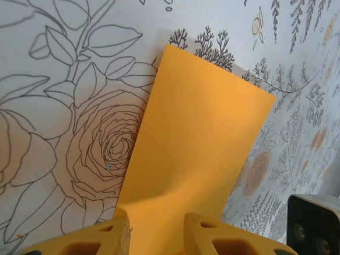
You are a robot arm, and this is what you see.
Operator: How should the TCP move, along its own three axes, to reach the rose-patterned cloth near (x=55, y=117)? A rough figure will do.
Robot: 27 mm left, then 52 mm up, then 14 mm back
